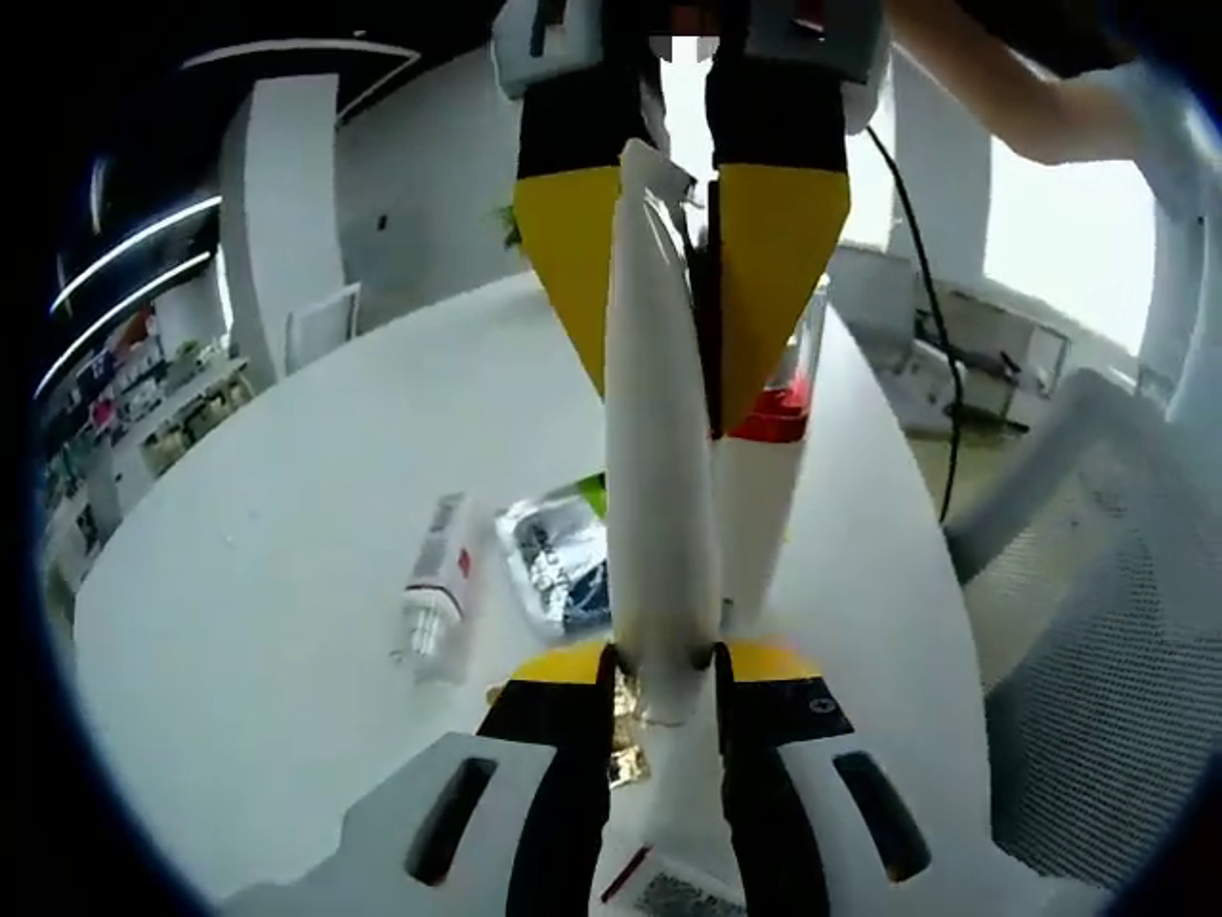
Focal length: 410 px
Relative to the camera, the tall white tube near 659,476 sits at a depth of 67 millimetres.
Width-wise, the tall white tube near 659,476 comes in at 16 millimetres.
